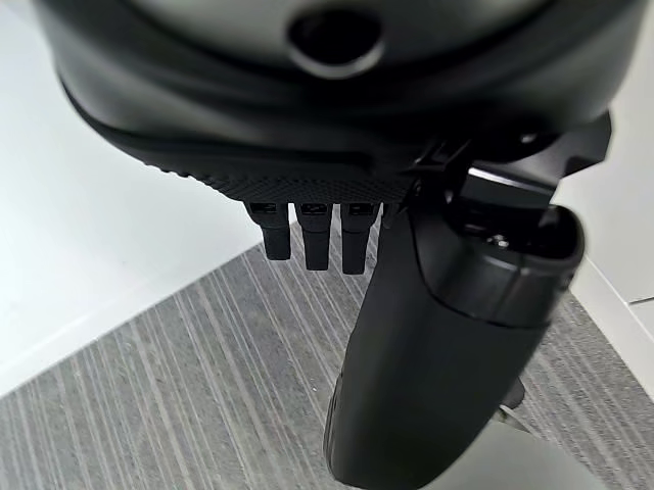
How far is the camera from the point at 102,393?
58.7cm

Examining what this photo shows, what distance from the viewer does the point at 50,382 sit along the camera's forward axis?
607 mm

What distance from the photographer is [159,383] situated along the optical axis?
1.887ft

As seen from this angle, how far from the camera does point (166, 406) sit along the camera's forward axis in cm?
56.3

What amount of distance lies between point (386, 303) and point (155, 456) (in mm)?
677

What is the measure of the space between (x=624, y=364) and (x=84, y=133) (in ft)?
2.58

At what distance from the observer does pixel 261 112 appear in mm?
51

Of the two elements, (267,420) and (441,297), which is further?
(267,420)

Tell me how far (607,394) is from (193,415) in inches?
26.42

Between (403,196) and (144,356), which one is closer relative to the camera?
(403,196)

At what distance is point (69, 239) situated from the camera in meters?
0.44

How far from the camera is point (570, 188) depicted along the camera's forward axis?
0.38 m

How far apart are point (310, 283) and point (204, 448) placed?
13.24 inches

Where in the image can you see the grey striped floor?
(153, 409)

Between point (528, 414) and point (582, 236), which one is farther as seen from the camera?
point (528, 414)

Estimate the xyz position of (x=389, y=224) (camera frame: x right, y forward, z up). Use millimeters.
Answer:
(12, 77, 8)

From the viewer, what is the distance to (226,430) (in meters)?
0.54

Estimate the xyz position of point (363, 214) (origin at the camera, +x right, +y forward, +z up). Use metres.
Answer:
(0.008, 0.122, 0.017)
